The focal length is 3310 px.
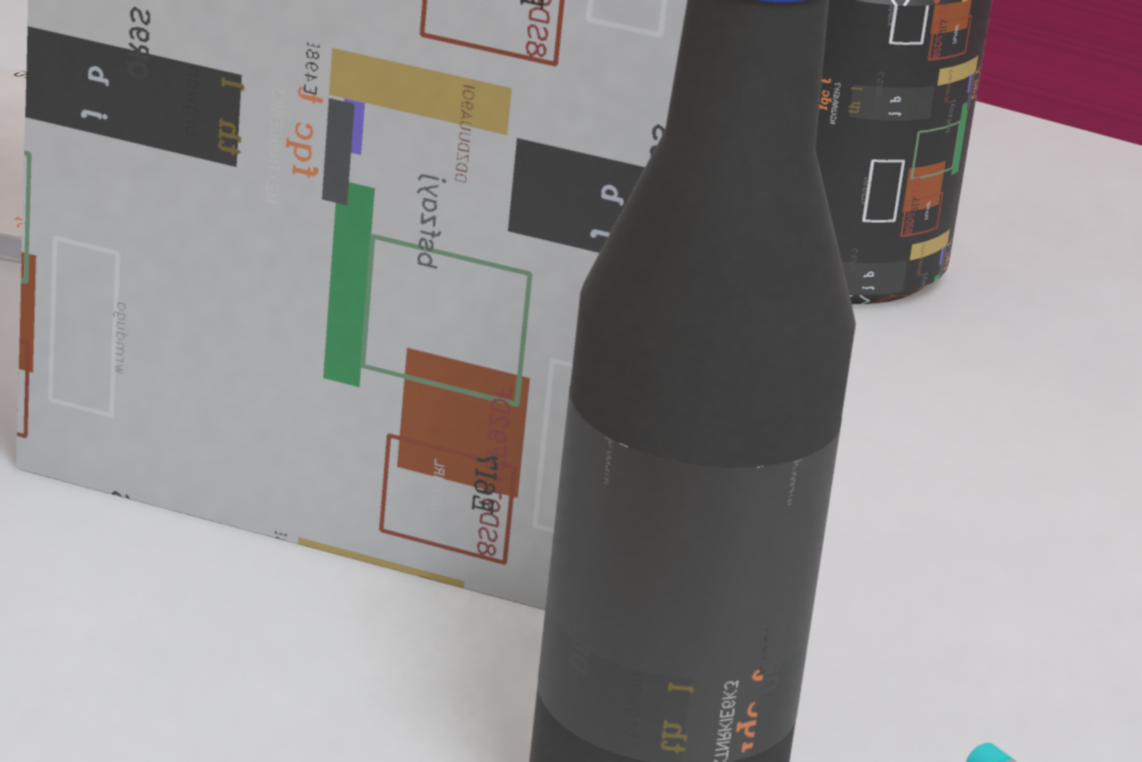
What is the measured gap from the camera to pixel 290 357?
33.79 inches

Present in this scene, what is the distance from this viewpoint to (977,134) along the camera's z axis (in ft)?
3.915

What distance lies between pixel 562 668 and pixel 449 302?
0.133 meters

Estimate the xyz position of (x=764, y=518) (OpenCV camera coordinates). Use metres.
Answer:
(0.041, 0.029, 0.707)

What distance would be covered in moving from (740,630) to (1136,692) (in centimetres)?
17.8

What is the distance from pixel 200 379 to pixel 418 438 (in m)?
0.062

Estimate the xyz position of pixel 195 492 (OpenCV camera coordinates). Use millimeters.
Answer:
(-100, 30, 886)

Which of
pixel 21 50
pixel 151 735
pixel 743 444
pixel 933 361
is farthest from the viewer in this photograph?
pixel 21 50

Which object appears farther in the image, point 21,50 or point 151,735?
point 21,50

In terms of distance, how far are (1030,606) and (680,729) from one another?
0.192 m

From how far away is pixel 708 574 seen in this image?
710 millimetres

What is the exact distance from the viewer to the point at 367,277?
2.758 ft

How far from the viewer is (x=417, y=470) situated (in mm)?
859

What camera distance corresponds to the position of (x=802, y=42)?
67.5 cm

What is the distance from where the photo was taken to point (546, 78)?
801mm

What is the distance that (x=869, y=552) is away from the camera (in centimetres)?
90.9

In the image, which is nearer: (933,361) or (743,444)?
(743,444)

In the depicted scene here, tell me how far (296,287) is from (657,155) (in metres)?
0.179

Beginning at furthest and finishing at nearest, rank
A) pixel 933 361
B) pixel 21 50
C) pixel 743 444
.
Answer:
pixel 21 50, pixel 933 361, pixel 743 444

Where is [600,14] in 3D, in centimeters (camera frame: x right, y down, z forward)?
(0.7, -8.7, 79.0)

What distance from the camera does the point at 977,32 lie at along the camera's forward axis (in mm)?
1023

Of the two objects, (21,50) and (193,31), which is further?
(21,50)

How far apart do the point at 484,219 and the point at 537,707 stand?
0.134 meters
